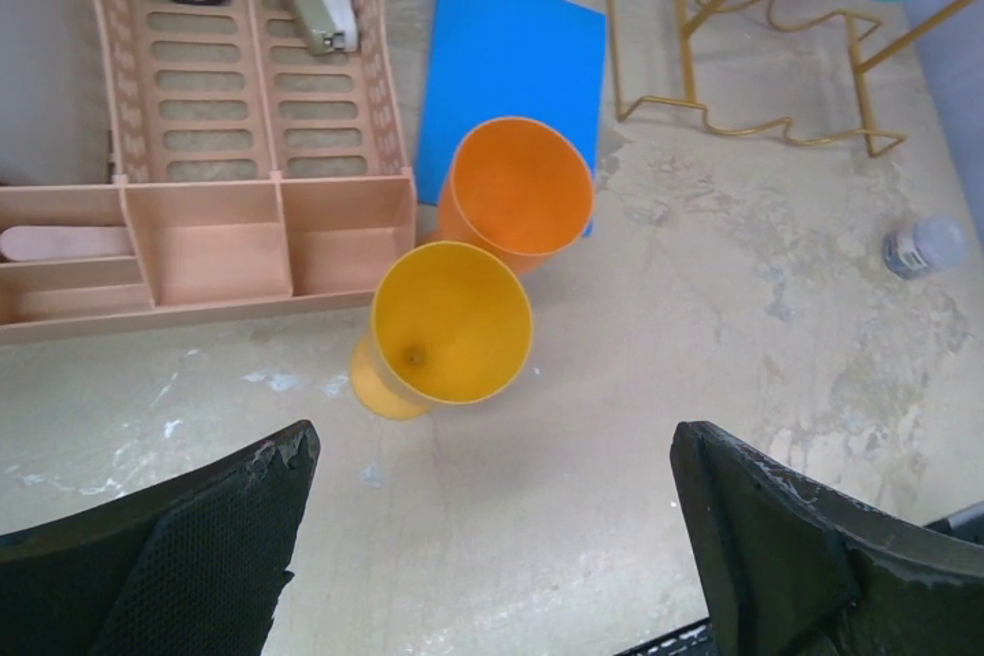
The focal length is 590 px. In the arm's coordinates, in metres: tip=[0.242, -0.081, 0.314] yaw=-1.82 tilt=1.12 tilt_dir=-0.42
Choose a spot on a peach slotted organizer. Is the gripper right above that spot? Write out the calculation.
Peach slotted organizer: pixel (257, 192)
Spot straight below the gripper: (381, 470)
Error right in the image ≈ -0.094 m
Error up in the image ≈ 0.161 m
Image right, in the arm's axes = (cos(yaw), sin(yaw)) = (cos(-1.82), sin(-1.82)) = (-0.247, -0.969)
Image up, in the arm's axes = (-sin(yaw), cos(yaw)) = (0.969, -0.247)
Move = error right · image right + error up · image up = -0.094 · (-0.247, -0.969) + 0.161 · (0.969, -0.247) = (0.179, 0.051) m
New position = tip + move = (0.242, -0.081) + (0.179, 0.051) = (0.421, -0.030) m
Length of the move = √(0.179² + 0.051²) = 0.186 m
Lined up (within 0.02 m)? 0.186 ≥ 0.02, so no
